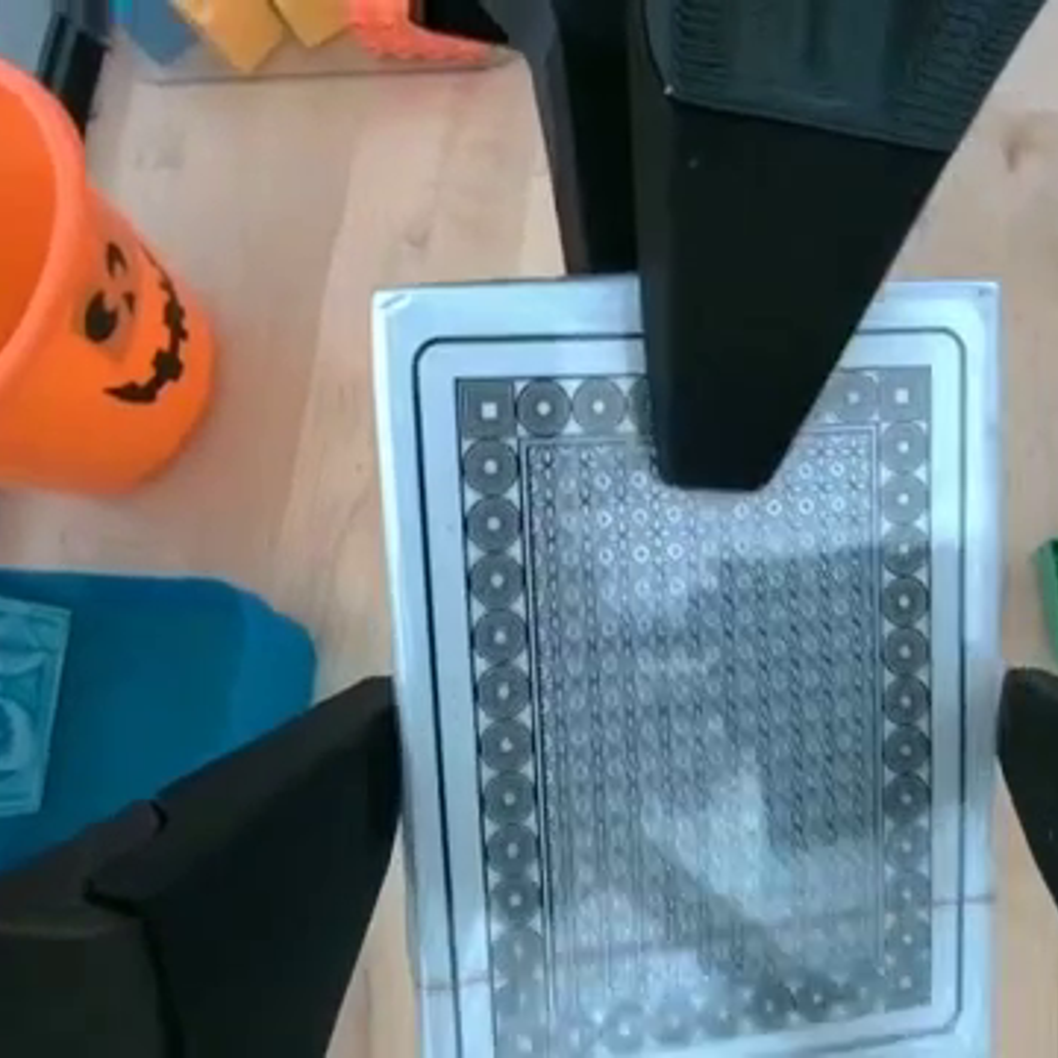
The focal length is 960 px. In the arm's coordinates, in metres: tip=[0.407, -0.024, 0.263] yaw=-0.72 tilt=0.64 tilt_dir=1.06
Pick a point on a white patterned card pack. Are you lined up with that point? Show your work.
White patterned card pack: at (692, 706)
Going straight down, the gripper lands at: (698, 704)
Gap right in the image ≈ -0.001 m
Gap up in the image ≈ -0.001 m
Image right, in the arm's axes = (cos(yaw), sin(yaw)) = (cos(-0.72), sin(-0.72)) = (0.752, -0.659)
Image up, in the arm's axes = (-sin(yaw), cos(yaw)) = (0.659, 0.752)
Move = gap right × image right + gap up × image up = -0.001 × (0.752, -0.659) + (-0.001) × (0.659, 0.752) = (-0.001, 0.000) m
Target = tip + move = (0.407, -0.024) + (-0.001, 0.000) = (0.406, -0.024) m
Distance to move = √((-0.001)² + 0.000²) = 0.001 m
Lined up (within 0.02 m)? 0.001 < 0.02, so yes
